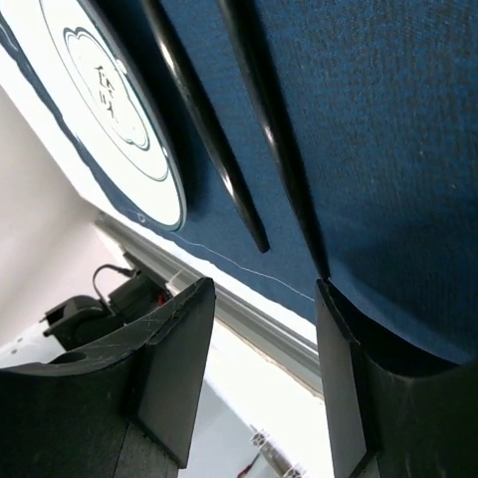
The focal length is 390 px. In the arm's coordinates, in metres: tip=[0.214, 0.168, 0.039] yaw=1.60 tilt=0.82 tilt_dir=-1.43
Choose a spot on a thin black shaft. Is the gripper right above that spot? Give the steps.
Thin black shaft: pixel (242, 24)
Going straight down, the gripper lands at: (307, 251)
Error right in the picture: about -0.032 m
Error up in the picture: about 0.079 m
Picture right, in the arm's axes = (cos(yaw), sin(yaw)) = (cos(1.60), sin(1.60)) = (-0.029, 1.000)
Picture up, in the arm's axes = (-sin(yaw), cos(yaw)) = (-1.000, -0.029)
Move = error right * picture right + error up * picture up = -0.032 * (-0.029, 1.000) + 0.079 * (-1.000, -0.029) = (-0.078, -0.034) m
Goal = tip + move = (0.214, 0.168) + (-0.078, -0.034) = (0.136, 0.134) m
Length of the move = sqrt((-0.078)^2 + (-0.034)^2) = 0.085 m
Lined up (within 0.02 m)? 0.085 >= 0.02, so no
